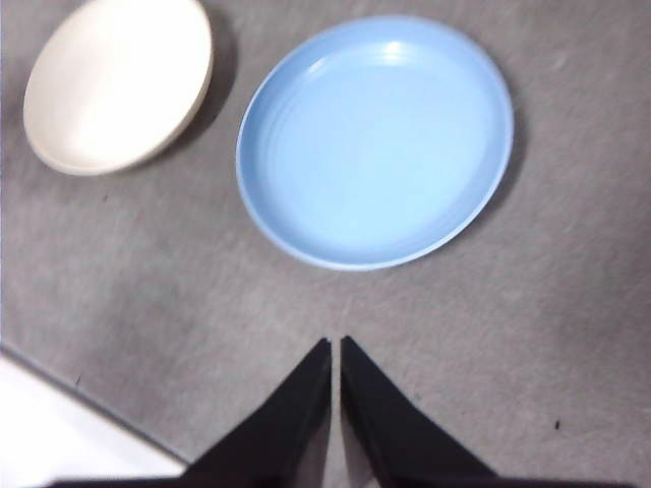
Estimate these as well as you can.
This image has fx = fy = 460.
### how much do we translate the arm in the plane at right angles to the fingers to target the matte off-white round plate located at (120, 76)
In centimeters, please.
left: 20.3 / up: 6.1

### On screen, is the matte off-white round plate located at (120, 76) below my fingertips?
No

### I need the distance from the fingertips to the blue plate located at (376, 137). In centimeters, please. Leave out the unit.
25.6

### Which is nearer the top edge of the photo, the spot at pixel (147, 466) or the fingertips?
The fingertips

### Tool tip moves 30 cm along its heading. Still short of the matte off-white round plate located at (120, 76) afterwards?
Yes

